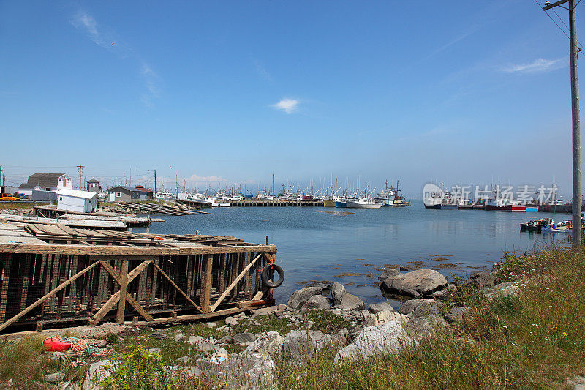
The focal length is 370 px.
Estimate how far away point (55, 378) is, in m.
6.20
